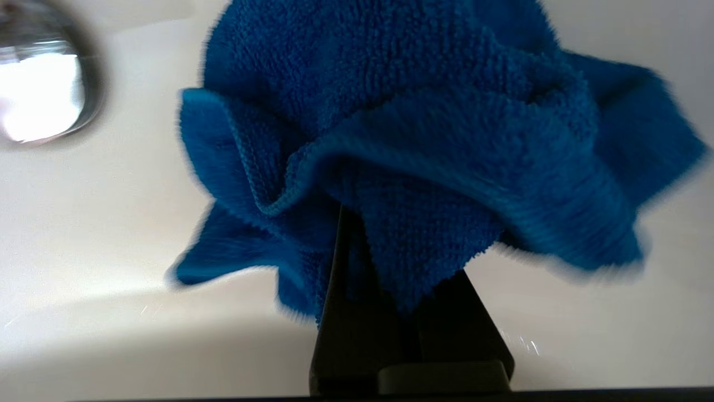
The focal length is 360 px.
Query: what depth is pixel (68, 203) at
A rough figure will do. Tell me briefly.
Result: Around 188 millimetres.
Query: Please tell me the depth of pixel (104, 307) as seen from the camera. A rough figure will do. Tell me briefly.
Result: 211 millimetres or so.
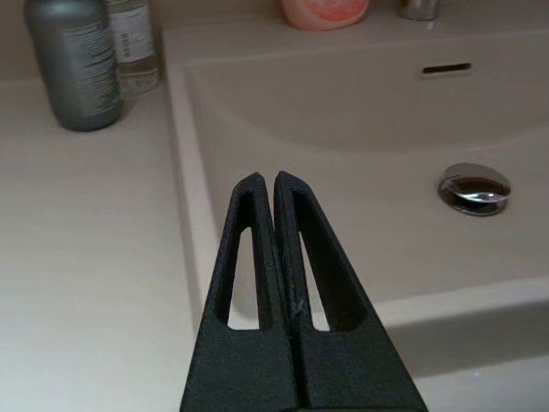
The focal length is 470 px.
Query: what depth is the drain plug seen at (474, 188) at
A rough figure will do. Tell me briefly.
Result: Around 505 millimetres.
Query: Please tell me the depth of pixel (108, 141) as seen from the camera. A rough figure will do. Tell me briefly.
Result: 447 millimetres or so.
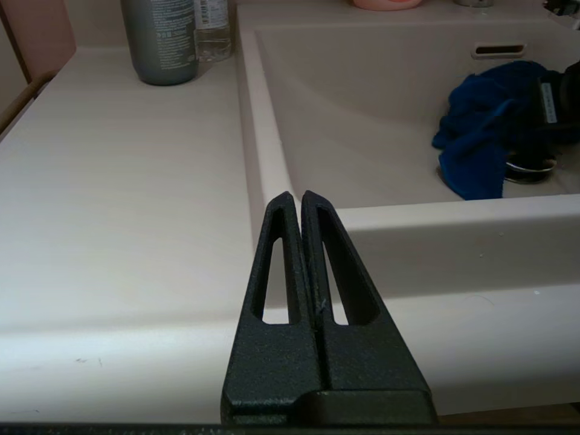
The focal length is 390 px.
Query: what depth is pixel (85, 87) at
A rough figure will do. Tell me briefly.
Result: Around 419 millimetres.
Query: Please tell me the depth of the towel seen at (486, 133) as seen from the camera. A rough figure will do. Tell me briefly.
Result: 413 millimetres or so.
